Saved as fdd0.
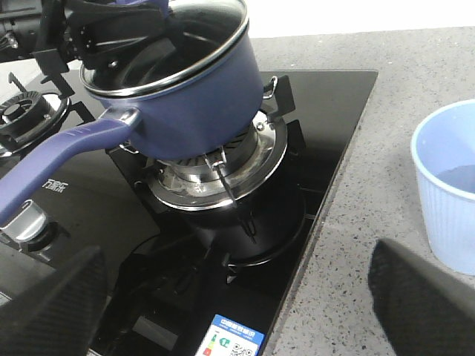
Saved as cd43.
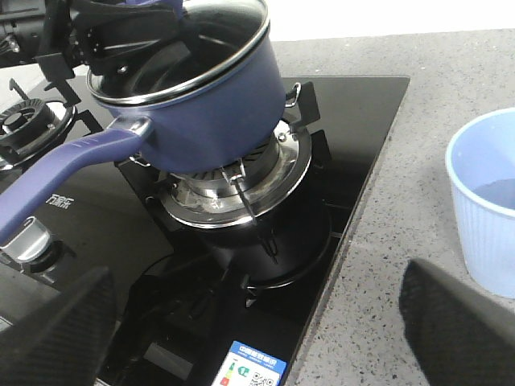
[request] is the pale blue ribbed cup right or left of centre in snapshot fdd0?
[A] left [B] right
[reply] B
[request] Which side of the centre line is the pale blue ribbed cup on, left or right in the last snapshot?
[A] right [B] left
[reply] A
